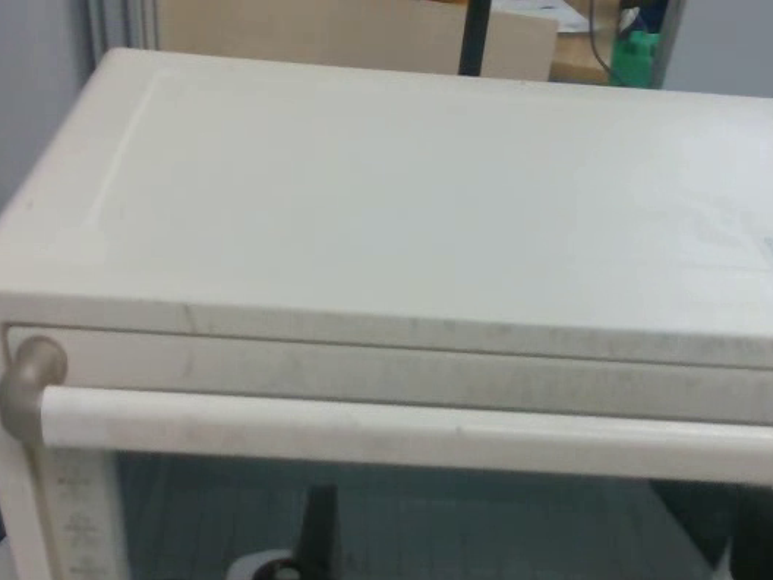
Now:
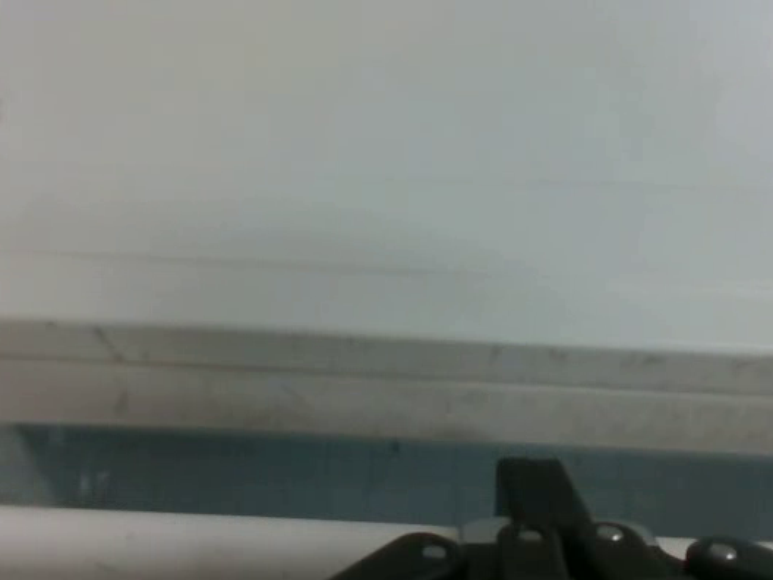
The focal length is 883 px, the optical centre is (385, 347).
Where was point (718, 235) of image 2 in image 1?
[541, 277]
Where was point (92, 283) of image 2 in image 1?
[181, 286]
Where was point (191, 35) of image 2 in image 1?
[233, 186]
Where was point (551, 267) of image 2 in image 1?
[446, 287]
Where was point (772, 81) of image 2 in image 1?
[574, 216]
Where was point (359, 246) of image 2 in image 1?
[335, 276]
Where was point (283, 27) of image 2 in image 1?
[287, 184]
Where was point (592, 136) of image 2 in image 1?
[469, 235]
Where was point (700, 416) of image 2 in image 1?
[539, 377]
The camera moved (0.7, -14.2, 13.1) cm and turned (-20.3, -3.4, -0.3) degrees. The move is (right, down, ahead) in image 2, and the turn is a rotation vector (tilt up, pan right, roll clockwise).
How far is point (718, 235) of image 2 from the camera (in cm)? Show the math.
Same point in image 1: (541, 277)
Lens distortion: small
Without the rotation = (541, 277) rotated by (20.3, 3.4, 0.3) degrees = (616, -64)
Parallax in y = -64 - 235 = -299 px
Pixels from centre = -64 - 347 = -411 px
Depth = (focal length × move down - pixels from centre × move ahead) / parallax = (883 × (-14.2) - (-411) × 13.1) / (-299) = (-12538.6 - (-5384.1)) / (-299) = -7154.5 / (-299) = 23.9 cm
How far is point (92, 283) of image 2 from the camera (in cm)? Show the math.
Same point in image 1: (181, 286)
Lens distortion: small
Without the rotation = (181, 286) rotated by (20.3, 3.4, 0.3) degrees = (221, -49)
Parallax in y = -49 - 283 = -332 px
Pixels from centre = -49 - 347 = -396 px
Depth = (focal length × move down - pixels from centre × move ahead) / parallax = (883 × (-14.2) - (-396) × 13.1) / (-332) = (-12538.6 - (-5187.6)) / (-332) = -7351 / (-332) = 22.1 cm
